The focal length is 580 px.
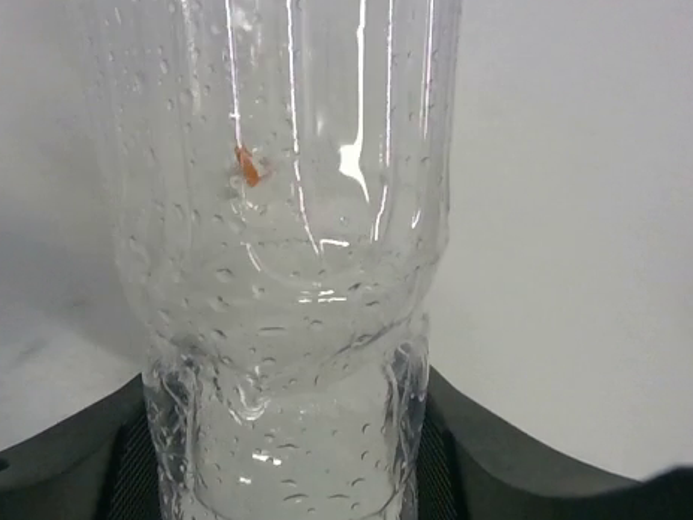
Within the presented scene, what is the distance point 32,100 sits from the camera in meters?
0.174

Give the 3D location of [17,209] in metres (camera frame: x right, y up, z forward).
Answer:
(-0.102, 0.016, 0.176)

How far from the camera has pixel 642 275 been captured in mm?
369

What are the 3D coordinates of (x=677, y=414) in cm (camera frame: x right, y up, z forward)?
(24.1, -11.3, 42.7)

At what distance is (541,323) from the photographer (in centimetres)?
32.4

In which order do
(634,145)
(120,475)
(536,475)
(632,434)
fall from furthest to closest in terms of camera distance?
(632,434)
(634,145)
(120,475)
(536,475)

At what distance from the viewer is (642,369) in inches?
15.35

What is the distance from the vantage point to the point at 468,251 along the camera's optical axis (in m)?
0.284

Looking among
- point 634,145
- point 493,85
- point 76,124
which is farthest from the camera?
point 634,145

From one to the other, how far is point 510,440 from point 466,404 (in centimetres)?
1.6

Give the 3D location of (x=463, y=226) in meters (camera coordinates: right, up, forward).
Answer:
(0.055, 0.016, 0.279)

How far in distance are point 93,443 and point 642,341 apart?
0.379m

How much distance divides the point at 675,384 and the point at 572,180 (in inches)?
7.90

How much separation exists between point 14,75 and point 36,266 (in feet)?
0.191

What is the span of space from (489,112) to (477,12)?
43 mm

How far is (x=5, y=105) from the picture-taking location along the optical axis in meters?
0.170

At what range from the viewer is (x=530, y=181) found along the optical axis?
0.299 meters

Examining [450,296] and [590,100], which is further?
[590,100]

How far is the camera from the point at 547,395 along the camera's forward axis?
33.9cm

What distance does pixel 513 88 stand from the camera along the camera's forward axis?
0.923 ft

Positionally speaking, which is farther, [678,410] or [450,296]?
[678,410]

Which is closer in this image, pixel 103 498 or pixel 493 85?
pixel 103 498

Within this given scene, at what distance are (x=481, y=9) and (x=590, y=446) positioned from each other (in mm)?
273
